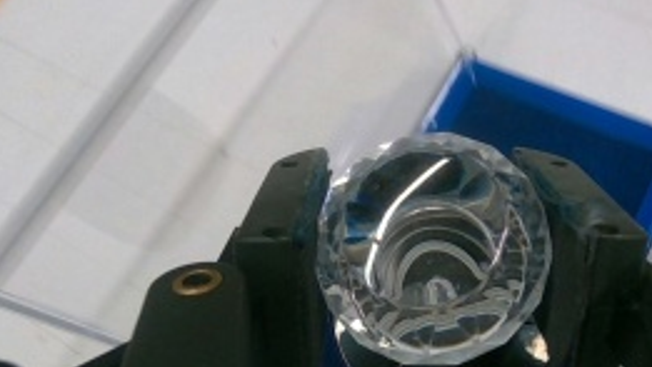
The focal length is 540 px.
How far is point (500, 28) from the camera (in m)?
0.21
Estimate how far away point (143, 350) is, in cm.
6.3
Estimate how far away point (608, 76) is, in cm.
19.9
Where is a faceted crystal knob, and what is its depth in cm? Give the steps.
Position in the image: (440, 203)
Edge pixels: (433, 136), (433, 363)
Size in pixels = 363 - 136 = 227 px
Actual size ≈ 4.2 cm
Distance from the camera = focal length × actual size / size in pixels = 540 × 4.2 / 227 = 10.0 cm
